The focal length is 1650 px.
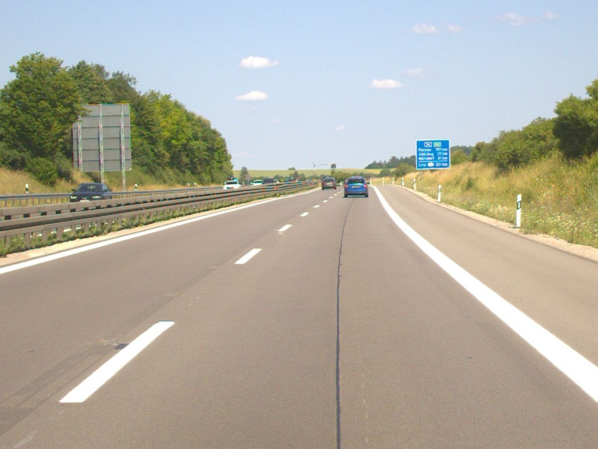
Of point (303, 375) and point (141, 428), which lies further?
point (303, 375)

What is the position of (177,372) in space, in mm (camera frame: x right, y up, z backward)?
(-956, -1149, -13007)

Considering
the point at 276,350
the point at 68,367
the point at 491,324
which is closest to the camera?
the point at 68,367

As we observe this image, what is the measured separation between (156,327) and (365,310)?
3.17 metres

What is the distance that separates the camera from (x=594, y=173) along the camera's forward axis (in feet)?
216

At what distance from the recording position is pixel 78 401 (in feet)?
36.8

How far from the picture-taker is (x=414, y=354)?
14.3m

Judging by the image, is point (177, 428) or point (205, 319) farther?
point (205, 319)

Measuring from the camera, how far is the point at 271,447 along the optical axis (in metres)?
9.41

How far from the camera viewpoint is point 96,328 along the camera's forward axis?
16.7 m

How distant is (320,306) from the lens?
1932 centimetres

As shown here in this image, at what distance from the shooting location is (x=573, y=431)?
10014 mm

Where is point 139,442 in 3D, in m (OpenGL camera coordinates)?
(-0.91, -1.24, -9.52)

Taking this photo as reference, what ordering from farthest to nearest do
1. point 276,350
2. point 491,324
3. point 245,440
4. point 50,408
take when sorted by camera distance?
point 491,324 > point 276,350 > point 50,408 > point 245,440

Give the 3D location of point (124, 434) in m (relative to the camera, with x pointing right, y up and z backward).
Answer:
(-1.04, -1.24, -9.90)

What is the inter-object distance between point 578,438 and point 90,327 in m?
7.88

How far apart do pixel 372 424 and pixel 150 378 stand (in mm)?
2805

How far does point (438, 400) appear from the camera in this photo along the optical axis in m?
11.3

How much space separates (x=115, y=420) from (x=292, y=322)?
7162 millimetres

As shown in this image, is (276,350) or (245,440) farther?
(276,350)

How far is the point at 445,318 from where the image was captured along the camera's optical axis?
1813 cm

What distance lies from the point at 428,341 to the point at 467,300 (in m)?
4.95

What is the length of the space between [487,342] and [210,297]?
610cm
